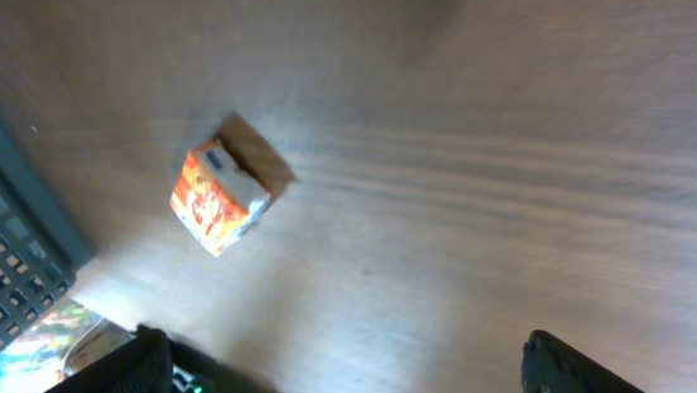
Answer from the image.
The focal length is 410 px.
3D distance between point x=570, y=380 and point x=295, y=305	27.3cm
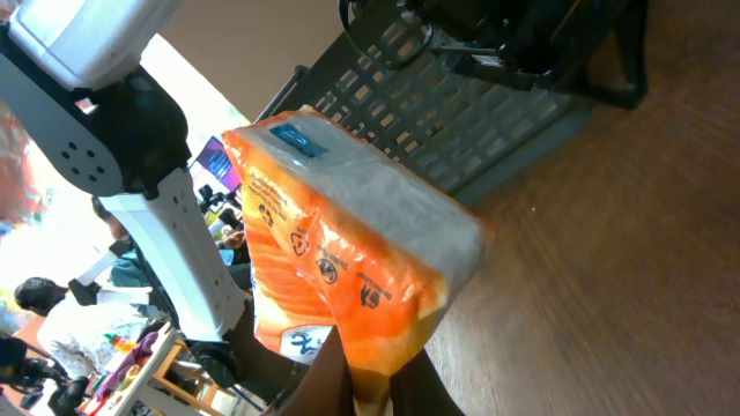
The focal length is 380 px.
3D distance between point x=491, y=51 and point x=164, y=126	26.7cm
